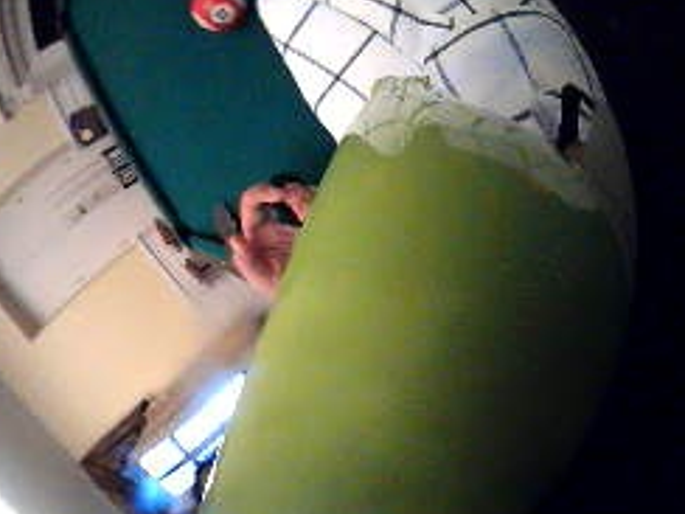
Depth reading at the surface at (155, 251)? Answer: 1.88 metres
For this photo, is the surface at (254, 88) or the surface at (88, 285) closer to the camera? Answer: the surface at (254, 88)
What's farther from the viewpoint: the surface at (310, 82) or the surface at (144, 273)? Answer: the surface at (144, 273)
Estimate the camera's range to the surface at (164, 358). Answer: 1.79 metres
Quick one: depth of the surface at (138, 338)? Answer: 1.63 metres
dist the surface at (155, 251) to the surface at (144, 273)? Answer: 0.31 metres
